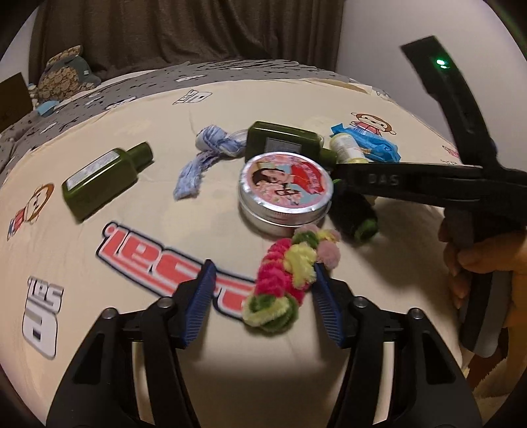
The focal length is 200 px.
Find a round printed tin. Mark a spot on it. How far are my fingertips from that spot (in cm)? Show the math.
Where the fingertips would meet: at (263, 265), depth ≈ 13.1 cm
Round printed tin: at (286, 192), depth ≈ 13.1 cm
Ahead = object depth − fingertip depth = 13.1 − 13.1 = 0.0 cm
Right of the fingertips ≈ 1.5 cm
Down from the fingertips ≈ -4.8 cm
Total distance = √(ahead² + right² + down²) = √(0.0² + 1.5² + (-4.8)²) = 5.0 cm
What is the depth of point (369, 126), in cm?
30.2
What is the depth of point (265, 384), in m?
0.075
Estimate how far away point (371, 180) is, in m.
0.106
